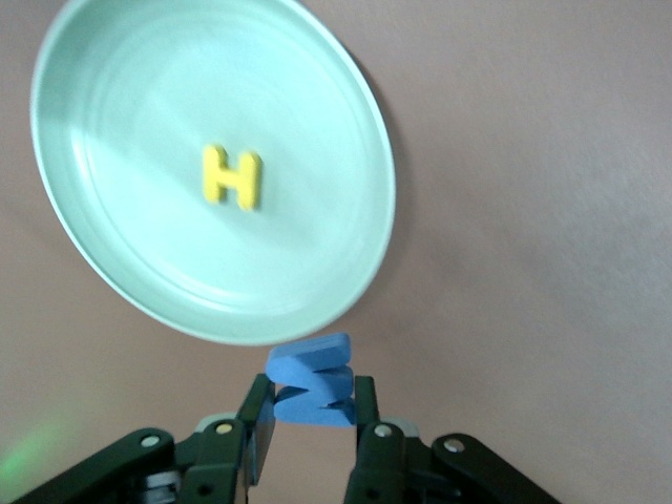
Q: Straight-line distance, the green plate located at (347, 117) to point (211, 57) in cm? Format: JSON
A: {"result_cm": 7.6}
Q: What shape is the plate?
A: The plate is round.
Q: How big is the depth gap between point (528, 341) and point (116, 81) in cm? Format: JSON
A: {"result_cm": 3.3}
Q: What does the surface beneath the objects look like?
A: It is a plain, smooth, brownish-beige surface.
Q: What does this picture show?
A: A black robotic gripper holds a blue zigzag-shaped piece near a pale green plate with a yellow letter H on it.
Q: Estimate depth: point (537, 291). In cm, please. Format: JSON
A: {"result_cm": 23.3}
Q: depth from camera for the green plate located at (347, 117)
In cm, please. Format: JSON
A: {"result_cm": 20.2}
